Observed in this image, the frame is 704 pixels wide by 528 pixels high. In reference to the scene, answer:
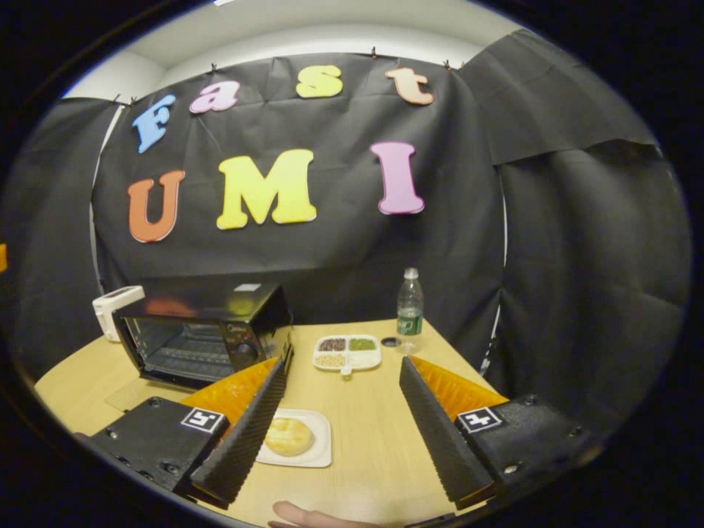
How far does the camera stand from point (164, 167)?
2.150 ft

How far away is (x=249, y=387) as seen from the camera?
10.0cm

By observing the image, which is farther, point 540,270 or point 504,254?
point 504,254

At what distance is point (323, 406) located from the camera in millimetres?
355

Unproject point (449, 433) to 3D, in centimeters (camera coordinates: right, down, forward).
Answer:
(3.9, 7.3, 6.1)

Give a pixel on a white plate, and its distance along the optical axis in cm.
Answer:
(319, 433), 27.7 cm

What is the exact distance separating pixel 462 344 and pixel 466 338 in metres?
0.032

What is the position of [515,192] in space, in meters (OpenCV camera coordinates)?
(0.613, -0.303, 0.682)

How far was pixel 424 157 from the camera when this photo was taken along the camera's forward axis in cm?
76.8

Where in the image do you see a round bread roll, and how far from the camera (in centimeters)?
(287, 436), 24.1 centimeters

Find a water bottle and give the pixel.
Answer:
[410,308]

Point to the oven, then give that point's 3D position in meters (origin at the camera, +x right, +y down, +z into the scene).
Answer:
(198, 341), at (-0.385, 0.221, 0.470)

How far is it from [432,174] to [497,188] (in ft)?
0.968

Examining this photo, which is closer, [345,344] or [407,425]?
[407,425]

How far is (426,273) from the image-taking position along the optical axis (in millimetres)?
818

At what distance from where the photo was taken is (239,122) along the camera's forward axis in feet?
2.278

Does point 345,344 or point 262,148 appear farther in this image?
point 262,148

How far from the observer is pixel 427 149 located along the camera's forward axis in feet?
2.504

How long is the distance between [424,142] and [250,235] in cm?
75.6

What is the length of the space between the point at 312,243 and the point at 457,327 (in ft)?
2.188

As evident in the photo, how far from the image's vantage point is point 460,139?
0.763m
